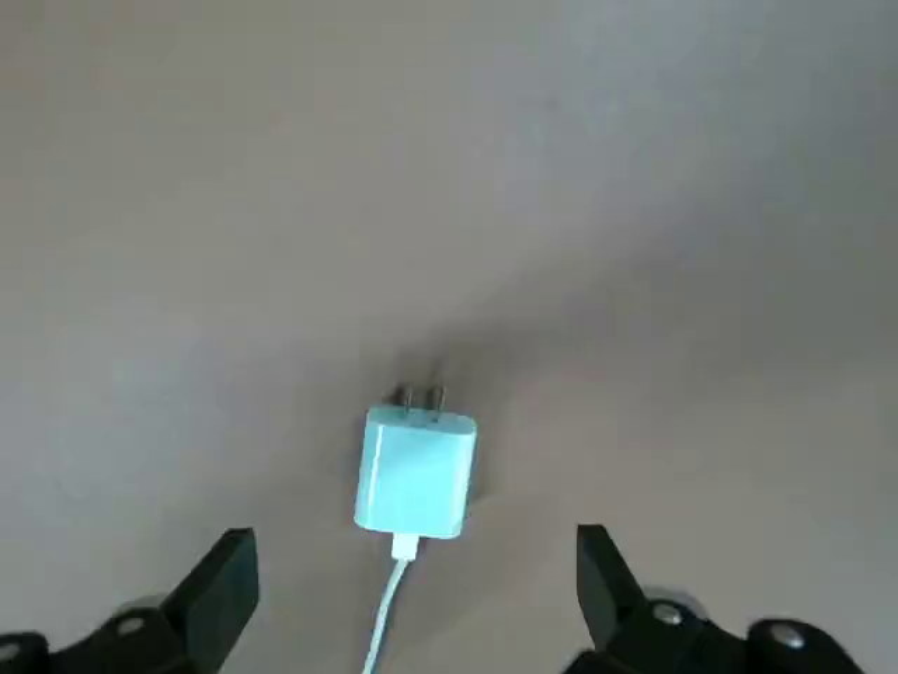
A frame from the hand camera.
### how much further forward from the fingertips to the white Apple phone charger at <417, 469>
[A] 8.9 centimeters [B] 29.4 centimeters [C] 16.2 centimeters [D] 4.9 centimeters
[D] 4.9 centimeters

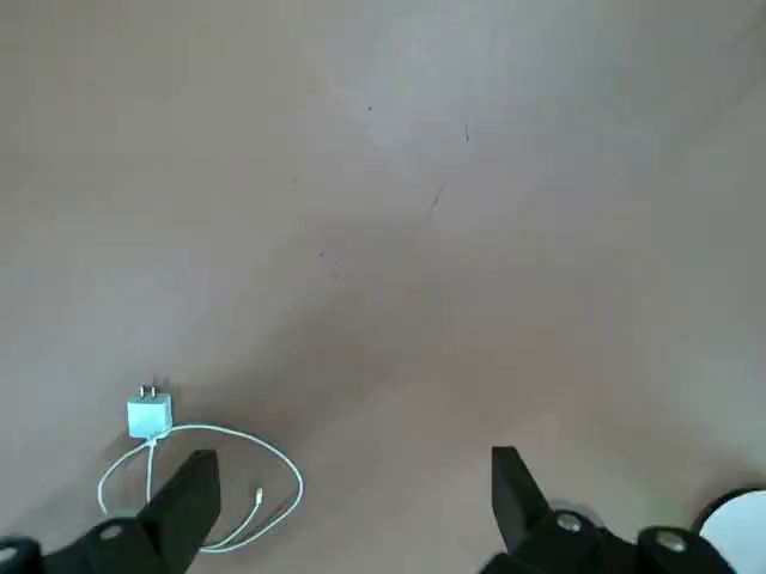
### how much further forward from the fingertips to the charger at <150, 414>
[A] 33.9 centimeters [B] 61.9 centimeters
[A] 33.9 centimeters

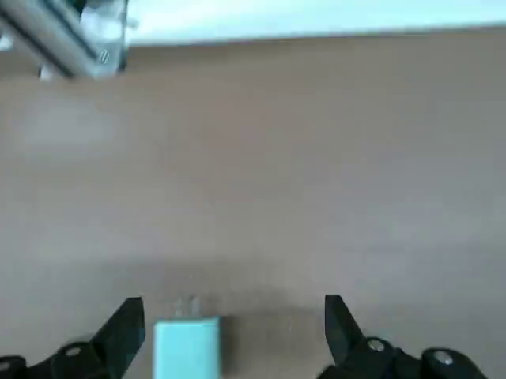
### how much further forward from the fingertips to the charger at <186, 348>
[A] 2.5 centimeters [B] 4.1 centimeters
[B] 4.1 centimeters

